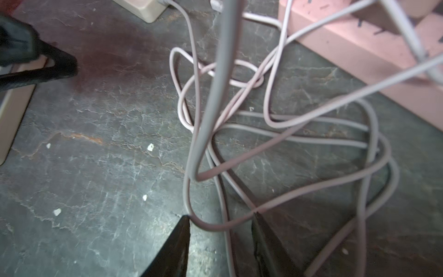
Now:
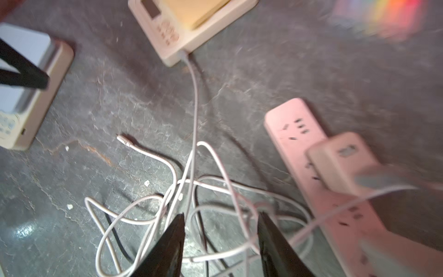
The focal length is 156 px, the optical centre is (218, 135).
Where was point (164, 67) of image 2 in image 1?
[146, 26]
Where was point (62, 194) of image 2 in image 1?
[47, 200]
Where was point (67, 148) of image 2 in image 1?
[48, 145]
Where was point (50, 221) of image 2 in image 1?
[34, 240]
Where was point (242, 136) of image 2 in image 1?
[256, 51]
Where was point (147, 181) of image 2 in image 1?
[151, 145]
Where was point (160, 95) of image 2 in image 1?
[147, 52]
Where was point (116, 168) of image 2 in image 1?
[109, 144]
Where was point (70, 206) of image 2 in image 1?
[57, 211]
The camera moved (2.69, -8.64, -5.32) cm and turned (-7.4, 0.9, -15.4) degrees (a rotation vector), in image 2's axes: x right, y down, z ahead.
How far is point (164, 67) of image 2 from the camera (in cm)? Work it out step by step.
Same point in image 1: (146, 26)
Lens distortion: small, but non-square pixels can throw off triangulation
Depth by eye ≈ 24.0 cm
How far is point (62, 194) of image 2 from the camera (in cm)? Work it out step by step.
Same point in image 1: (47, 200)
Lens distortion: small
Without the rotation = (47, 200) rotated by (7.4, -0.9, 15.4) degrees = (38, 132)
Parallax in y = 132 − 194 = -62 px
Pixels from centre = 132 − 135 = -3 px
Depth = (focal length × move down − pixels from centre × move ahead) ÷ parallax = (156 × (-8.64) − (-3) × (-5.32)) ÷ (-62) = (-1347.84 − 15.96) ÷ (-62) = -1363.8 ÷ (-62) = 22.0 cm
